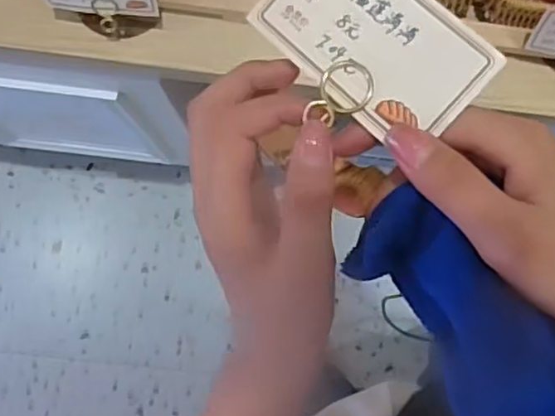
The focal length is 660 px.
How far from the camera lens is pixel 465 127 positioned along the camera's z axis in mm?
240

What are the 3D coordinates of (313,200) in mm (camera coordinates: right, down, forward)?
(14, -3, 250)

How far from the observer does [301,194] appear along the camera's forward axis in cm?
25.0

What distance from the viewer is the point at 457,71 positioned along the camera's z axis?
0.24m

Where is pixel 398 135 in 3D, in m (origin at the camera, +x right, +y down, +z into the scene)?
(0.045, -0.027, 0.239)

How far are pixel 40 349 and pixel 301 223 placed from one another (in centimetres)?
118.3

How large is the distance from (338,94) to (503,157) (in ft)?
0.22

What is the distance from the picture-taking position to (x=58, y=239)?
4.363ft

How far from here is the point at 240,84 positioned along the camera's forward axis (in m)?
0.27

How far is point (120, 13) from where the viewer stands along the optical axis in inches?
20.88

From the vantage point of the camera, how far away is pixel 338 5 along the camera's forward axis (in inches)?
10.07

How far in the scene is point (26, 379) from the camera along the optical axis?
1.30 metres

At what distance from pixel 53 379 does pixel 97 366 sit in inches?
3.26

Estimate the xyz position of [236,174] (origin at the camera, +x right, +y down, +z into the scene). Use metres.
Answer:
(-0.015, -0.013, 0.254)

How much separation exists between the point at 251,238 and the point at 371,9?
3.97 inches

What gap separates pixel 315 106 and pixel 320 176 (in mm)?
27

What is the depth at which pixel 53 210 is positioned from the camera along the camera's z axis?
134.0cm

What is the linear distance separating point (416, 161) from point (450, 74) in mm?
36
